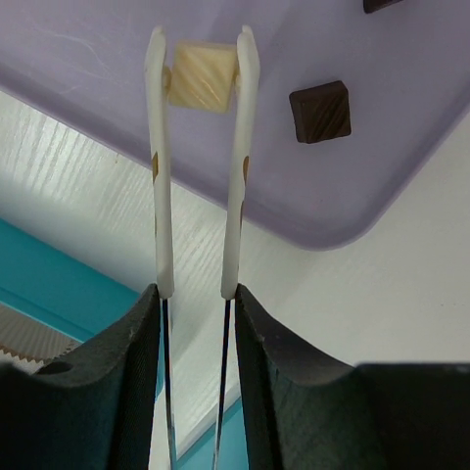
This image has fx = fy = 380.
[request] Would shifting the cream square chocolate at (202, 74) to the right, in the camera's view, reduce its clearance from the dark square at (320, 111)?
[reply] yes
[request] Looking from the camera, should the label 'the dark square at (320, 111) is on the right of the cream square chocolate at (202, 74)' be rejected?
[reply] no
